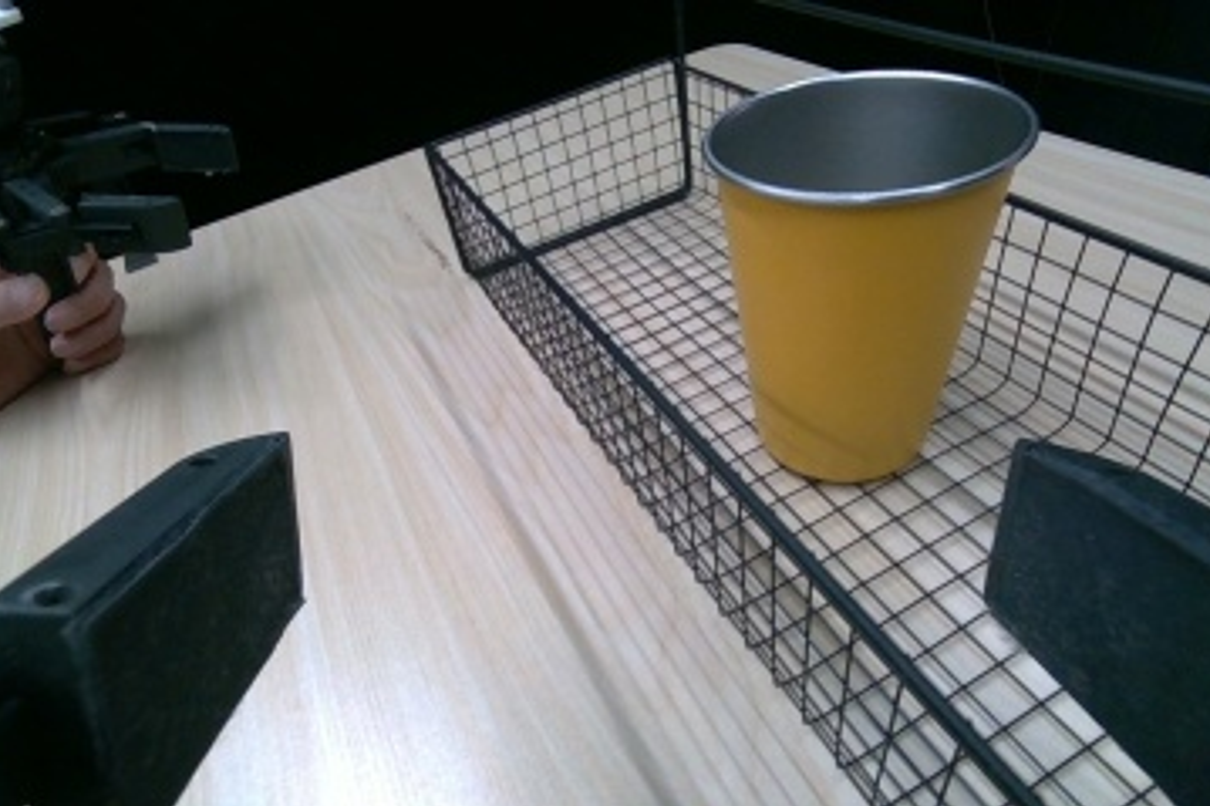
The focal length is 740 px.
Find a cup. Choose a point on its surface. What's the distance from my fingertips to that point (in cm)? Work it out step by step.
Where the fingertips would meet: at (626, 447), depth: about 11.2 cm
Cup: at (861, 288), depth: about 19.0 cm
Forward = object depth - fingertip depth = 19.0 - 11.2 = 7.8 cm
Right of the fingertips: about 6.7 cm
Down from the fingertips: about -3.7 cm
Total distance = sqrt(forward^2 + right^2 + down^2) = sqrt(7.8^2 + 6.7^2 + (-3.7)^2) = 10.9 cm
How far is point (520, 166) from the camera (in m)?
0.520
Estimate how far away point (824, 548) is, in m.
0.236
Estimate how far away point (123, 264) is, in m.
0.515
